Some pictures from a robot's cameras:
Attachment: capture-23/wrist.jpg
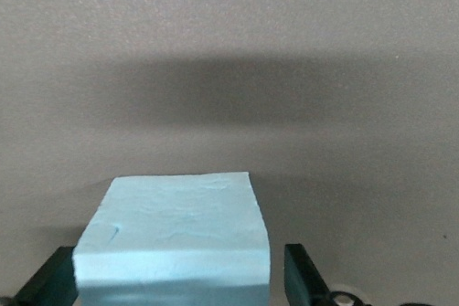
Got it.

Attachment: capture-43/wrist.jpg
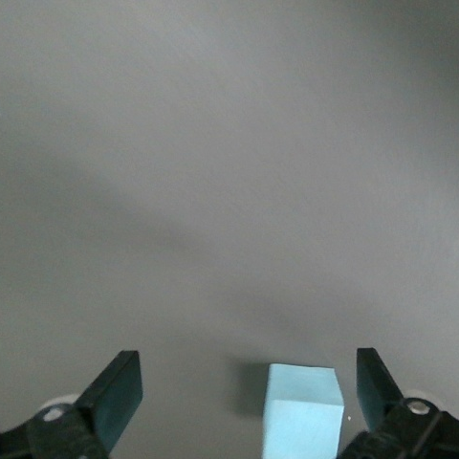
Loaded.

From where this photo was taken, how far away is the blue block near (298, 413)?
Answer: 287 mm
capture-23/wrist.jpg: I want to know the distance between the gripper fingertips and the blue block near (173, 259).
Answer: 64 mm
